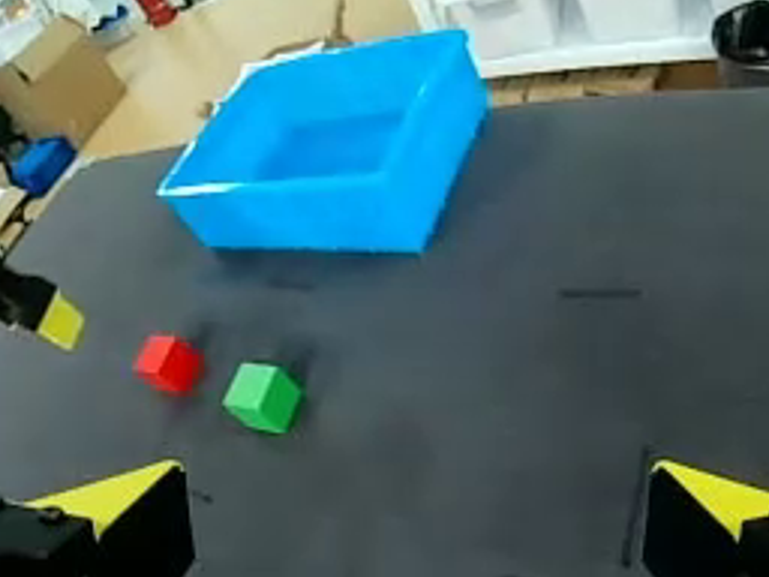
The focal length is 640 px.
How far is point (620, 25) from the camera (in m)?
1.461
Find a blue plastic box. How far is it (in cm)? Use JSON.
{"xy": [337, 148], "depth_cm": 54.3}
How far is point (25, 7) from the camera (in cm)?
371.3
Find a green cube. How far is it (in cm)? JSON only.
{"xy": [262, 398], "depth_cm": 34.6}
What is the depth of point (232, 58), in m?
2.783
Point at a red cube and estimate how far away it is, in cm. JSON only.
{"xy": [169, 362], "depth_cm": 40.6}
